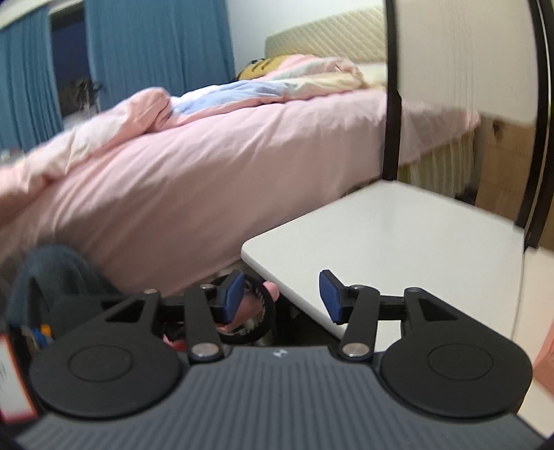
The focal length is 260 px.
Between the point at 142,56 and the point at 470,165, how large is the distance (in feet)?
11.377

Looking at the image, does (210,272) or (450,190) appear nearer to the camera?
(210,272)

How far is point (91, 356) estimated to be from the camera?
0.045 metres

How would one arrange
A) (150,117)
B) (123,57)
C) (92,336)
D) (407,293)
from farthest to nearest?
(123,57) → (150,117) → (407,293) → (92,336)

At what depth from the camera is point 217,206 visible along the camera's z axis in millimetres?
397

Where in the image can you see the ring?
(266, 318)

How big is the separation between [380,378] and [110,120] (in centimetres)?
56.3

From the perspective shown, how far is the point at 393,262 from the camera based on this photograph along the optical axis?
0.320 meters

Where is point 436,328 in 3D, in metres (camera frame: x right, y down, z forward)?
(0.045, 0.032, 0.060)

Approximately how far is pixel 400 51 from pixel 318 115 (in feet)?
0.814

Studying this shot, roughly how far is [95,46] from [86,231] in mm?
3403

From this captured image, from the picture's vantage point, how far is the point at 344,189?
514 millimetres

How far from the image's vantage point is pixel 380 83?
2.502 feet

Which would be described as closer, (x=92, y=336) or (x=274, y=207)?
(x=92, y=336)

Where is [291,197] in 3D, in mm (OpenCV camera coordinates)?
(18, -39, 453)

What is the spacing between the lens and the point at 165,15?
7.355ft

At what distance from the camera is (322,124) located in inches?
18.35

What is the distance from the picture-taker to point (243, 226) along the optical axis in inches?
16.64

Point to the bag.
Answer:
(270, 289)
